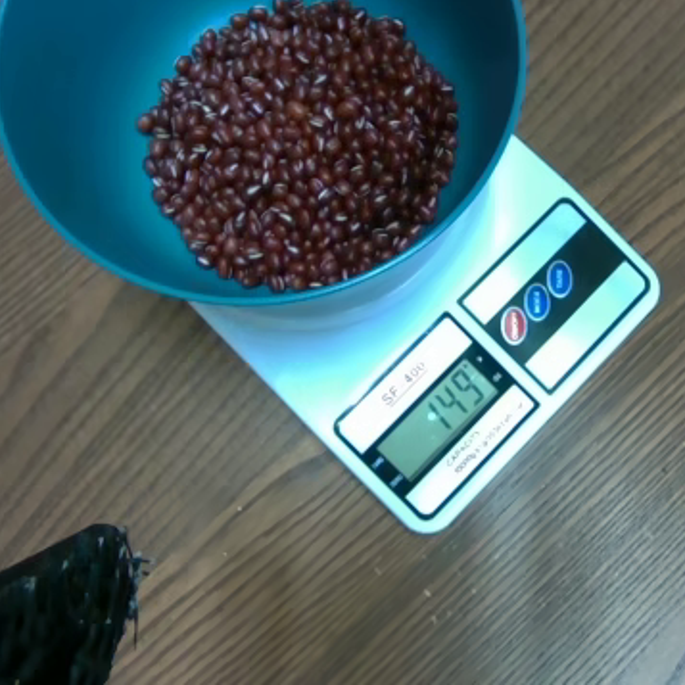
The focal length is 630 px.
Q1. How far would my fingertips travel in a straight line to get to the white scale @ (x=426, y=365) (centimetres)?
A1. About 16.5cm.

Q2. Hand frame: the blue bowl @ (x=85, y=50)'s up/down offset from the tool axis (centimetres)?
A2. Target offset 6.8cm up.

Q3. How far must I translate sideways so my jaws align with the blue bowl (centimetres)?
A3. For the blue bowl: 12.8cm left.

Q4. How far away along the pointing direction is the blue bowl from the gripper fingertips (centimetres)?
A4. That'd be 17.8cm.

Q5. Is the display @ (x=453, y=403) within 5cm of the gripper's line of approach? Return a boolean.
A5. False

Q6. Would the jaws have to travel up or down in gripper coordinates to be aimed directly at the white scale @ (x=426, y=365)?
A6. Move down.

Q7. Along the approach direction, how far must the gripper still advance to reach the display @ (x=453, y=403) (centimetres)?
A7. 15.1cm from the fingertips.

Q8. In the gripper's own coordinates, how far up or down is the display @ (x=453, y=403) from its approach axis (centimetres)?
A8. It's 6.5cm down in the gripper's frame.

